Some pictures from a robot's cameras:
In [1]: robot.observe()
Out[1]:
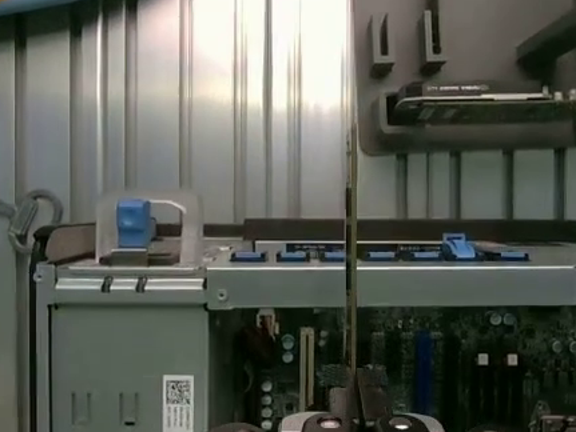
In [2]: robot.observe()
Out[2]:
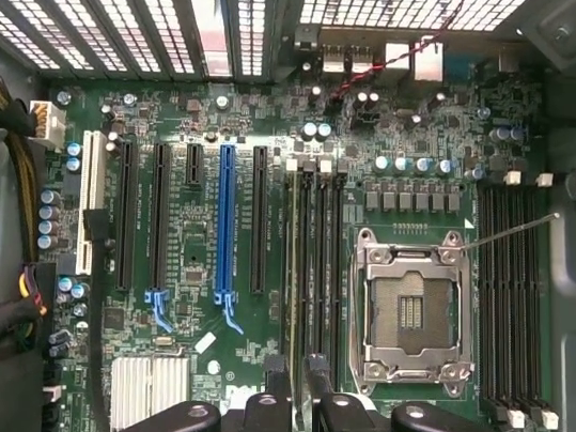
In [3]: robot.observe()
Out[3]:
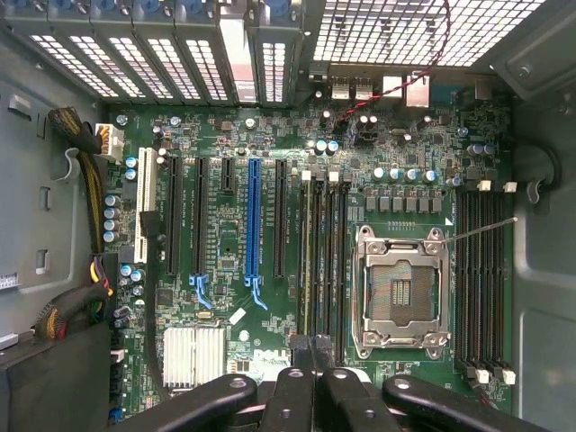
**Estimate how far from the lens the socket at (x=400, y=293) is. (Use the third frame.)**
275 millimetres

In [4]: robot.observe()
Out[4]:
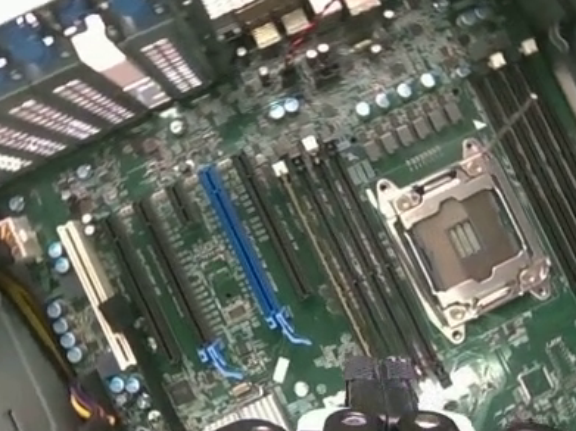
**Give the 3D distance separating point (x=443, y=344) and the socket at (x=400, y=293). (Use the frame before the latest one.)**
50 millimetres

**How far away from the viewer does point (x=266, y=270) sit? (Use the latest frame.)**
334 millimetres

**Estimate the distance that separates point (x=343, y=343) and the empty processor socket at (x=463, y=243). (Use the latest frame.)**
89 millimetres

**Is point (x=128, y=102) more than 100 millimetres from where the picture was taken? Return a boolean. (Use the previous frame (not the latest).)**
true

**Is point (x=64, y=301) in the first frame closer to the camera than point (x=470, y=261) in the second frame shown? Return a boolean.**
true

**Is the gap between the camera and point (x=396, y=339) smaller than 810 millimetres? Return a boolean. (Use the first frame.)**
true

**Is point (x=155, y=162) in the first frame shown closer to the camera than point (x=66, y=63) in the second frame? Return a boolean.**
false

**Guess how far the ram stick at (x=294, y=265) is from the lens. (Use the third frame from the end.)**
260 millimetres

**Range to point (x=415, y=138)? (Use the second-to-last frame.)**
283 millimetres

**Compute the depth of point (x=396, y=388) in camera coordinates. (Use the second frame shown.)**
260 millimetres

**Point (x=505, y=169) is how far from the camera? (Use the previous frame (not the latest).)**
284 millimetres

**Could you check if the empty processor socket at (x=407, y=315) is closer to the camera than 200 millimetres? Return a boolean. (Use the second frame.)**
false

